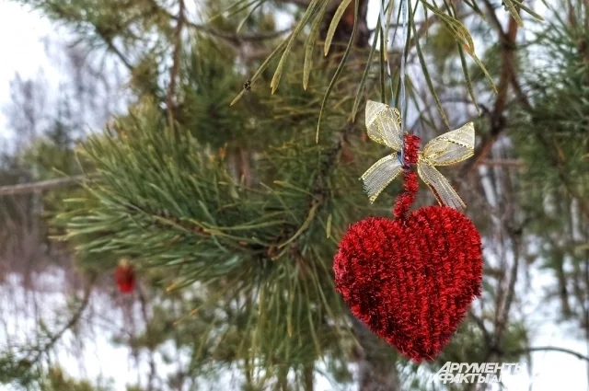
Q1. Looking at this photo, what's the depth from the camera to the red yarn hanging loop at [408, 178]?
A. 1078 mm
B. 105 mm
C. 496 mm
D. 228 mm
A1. C

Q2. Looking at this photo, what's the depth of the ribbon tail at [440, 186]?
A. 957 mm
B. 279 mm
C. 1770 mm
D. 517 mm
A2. D

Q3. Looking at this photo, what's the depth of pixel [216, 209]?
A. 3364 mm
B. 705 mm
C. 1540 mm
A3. B

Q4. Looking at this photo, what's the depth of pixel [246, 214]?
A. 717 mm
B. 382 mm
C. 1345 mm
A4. A

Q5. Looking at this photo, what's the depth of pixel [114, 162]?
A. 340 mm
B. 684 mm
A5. B

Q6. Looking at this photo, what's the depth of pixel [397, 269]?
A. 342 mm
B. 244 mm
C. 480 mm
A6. C

